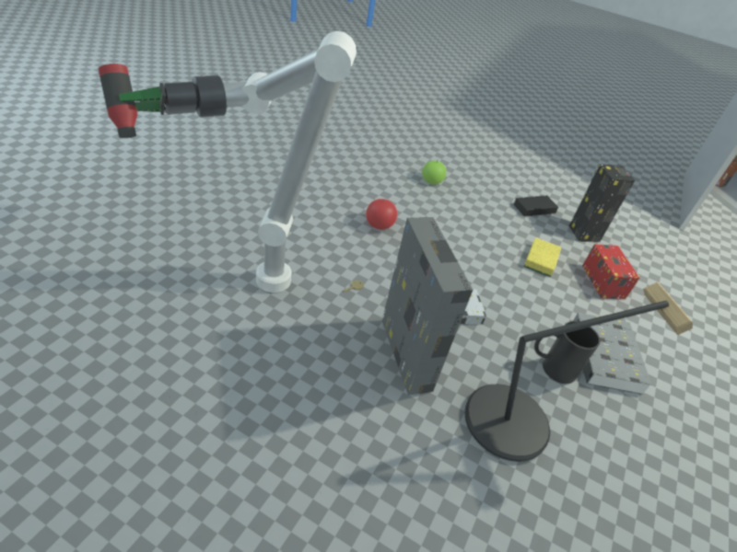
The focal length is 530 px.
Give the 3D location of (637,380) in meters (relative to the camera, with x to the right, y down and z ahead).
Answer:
(0.559, 0.218, 1.100)

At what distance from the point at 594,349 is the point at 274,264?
26.62 inches

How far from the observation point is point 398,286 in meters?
1.042

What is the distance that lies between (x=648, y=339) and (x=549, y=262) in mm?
292

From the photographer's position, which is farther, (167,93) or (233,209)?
(233,209)

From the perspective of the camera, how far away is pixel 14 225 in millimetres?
1211

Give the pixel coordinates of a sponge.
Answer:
(543, 257)

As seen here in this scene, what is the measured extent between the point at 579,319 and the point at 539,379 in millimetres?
203

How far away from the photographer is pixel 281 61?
214.7cm

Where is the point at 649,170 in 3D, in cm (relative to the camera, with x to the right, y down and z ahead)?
(101.4, -38.1, 191.0)

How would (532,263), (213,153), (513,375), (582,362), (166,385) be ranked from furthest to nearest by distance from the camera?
1. (213,153)
2. (532,263)
3. (582,362)
4. (166,385)
5. (513,375)

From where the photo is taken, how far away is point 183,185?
1423mm

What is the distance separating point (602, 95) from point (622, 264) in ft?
4.650

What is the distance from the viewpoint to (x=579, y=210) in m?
1.503

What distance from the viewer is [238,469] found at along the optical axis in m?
0.868

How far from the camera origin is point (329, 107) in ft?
2.950

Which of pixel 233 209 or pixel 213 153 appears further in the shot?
pixel 213 153

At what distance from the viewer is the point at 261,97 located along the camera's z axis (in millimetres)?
1012

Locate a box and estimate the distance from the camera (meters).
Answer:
(601, 202), 1.417 meters

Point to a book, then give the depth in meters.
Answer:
(616, 358), 1.138 meters
